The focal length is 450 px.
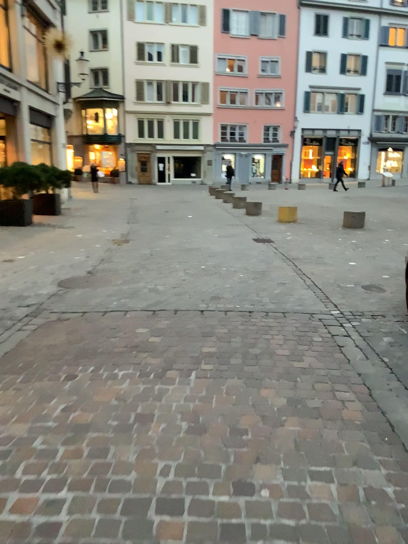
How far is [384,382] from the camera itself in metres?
2.95

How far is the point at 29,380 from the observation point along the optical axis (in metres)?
3.02

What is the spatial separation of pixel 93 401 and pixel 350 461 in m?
1.46

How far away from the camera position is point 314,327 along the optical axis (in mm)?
3990

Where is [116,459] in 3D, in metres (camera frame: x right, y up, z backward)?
(-0.40, -0.90, -2.11)

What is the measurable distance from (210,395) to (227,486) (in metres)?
0.83

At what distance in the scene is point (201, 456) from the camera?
2.12 meters

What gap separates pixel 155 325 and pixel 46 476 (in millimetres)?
2083

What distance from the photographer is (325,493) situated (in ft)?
6.21

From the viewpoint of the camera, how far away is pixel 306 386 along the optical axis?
9.38 ft

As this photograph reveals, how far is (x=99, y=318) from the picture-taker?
423 centimetres

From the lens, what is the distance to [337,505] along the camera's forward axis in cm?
182

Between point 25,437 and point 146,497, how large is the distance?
0.82 meters

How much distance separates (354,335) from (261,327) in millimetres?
787

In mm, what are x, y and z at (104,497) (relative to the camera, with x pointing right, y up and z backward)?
(-408, -952, -1853)

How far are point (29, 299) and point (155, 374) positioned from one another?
7.80ft

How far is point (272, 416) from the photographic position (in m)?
2.50

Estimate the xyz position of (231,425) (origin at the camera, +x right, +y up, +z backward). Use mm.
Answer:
(152, -848, -2402)
